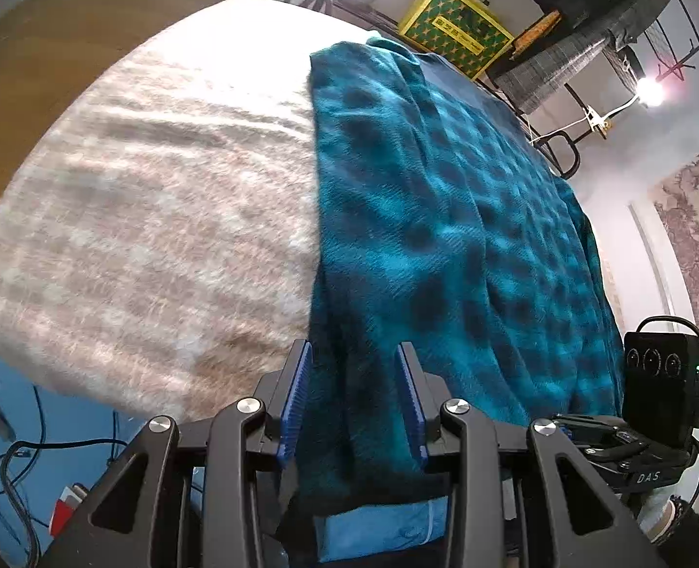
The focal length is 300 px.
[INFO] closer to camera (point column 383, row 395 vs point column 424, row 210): Point column 383, row 395
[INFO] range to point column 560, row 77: 67 cm
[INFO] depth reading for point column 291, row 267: 19 cm
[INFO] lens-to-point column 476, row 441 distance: 7 cm
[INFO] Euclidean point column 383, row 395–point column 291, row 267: 10 cm
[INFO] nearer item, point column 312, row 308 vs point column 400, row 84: Point column 312, row 308
